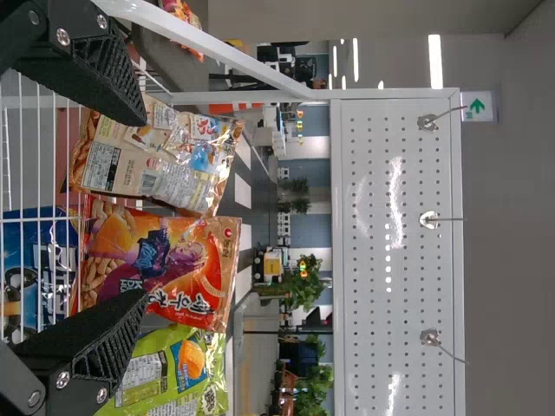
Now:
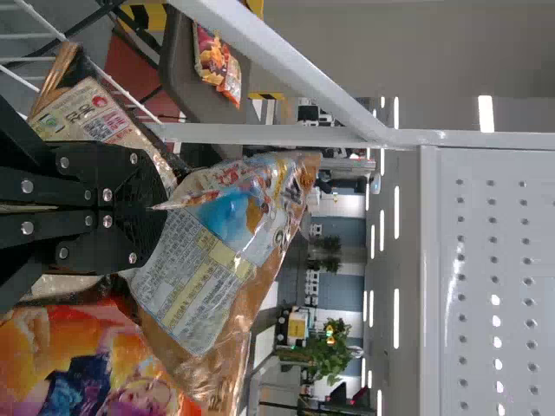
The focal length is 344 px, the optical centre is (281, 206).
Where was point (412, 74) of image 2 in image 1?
[362, 17]
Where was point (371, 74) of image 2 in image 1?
[324, 19]
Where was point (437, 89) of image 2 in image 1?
[385, 31]
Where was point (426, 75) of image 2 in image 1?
[374, 18]
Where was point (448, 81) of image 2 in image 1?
[395, 23]
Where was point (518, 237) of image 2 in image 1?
[383, 147]
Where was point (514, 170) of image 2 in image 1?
[381, 110]
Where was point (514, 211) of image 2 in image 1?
[381, 133]
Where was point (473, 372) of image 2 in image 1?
[360, 219]
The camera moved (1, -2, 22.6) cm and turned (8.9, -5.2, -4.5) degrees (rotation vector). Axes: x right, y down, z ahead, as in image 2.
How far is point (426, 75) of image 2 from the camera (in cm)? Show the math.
In image 1: (374, 18)
Lens distortion: small
Without the rotation = (374, 18) rotated by (-8.9, 5.2, 4.5) degrees = (413, 87)
Parallax in x = 413 - 426 = -13 px
Pixels from centre = 413 - 281 = 132 px
Depth = (focal length * move right - pixels from centre * move ahead) / parallax = (344 * 1 - 132 * 22.6) / (-13) = (344 - 2983.2) / (-13) = -2639.2 / (-13) = 203.0 cm
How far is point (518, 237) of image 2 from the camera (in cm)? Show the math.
In image 1: (383, 147)
Lens distortion: small
Without the rotation = (383, 147) rotated by (-8.9, 5.2, 4.5) degrees = (419, 210)
Parallax in x = 419 - 518 = -99 px
Pixels from centre = 419 - 281 = 138 px
Depth = (focal length * move right - pixels from centre * move ahead) / parallax = (344 * 1 - 138 * 22.6) / (-99) = (344 - 3118.8) / (-99) = -2774.8 / (-99) = 28.0 cm
